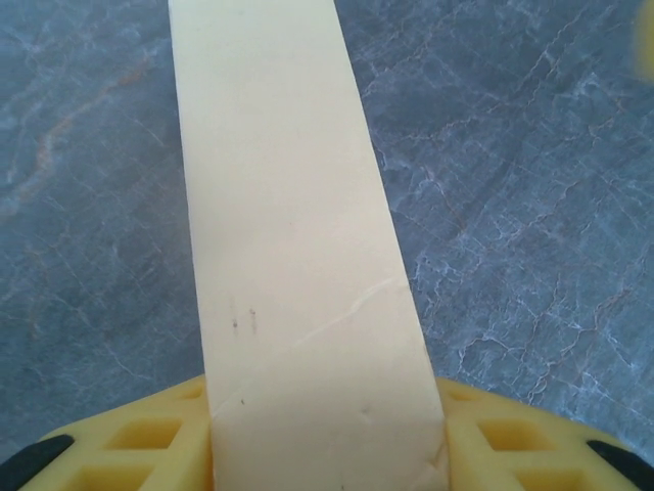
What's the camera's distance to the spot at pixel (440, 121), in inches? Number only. 9.0
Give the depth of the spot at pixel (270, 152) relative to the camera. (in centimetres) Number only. 8.3
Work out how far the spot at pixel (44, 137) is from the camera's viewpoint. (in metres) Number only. 0.201
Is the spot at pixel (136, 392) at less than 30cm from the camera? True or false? true
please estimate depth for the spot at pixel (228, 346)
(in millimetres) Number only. 71
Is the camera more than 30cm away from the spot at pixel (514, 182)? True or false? false
